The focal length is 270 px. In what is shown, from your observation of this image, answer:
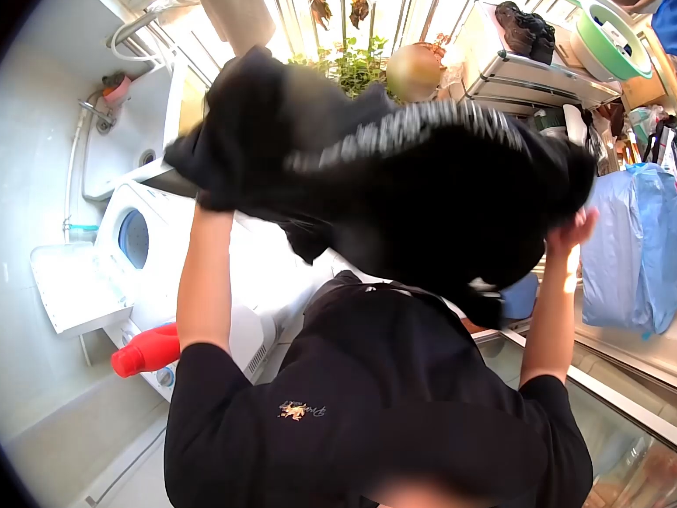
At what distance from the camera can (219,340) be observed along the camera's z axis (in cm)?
36.7

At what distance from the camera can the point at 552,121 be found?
802 millimetres

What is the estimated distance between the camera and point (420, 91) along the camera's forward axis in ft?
3.479

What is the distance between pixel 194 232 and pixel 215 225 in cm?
3.6

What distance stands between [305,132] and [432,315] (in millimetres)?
326

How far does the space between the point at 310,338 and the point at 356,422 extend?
0.605 feet

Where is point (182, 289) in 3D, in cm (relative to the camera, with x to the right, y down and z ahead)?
(-23.6, 5.3, 35.4)

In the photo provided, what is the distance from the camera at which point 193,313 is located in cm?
35.2

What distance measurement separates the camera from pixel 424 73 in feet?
3.257

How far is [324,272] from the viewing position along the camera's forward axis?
1549 millimetres

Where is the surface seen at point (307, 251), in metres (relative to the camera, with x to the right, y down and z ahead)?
(-0.079, -0.007, 0.681)

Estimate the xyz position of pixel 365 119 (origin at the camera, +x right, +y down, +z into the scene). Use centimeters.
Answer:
(2.5, -13.6, 24.8)

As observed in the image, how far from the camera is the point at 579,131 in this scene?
68.1 centimetres

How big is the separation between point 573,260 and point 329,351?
1.362ft

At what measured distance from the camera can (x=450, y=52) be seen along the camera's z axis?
84.1 cm

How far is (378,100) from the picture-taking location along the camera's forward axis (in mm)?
250
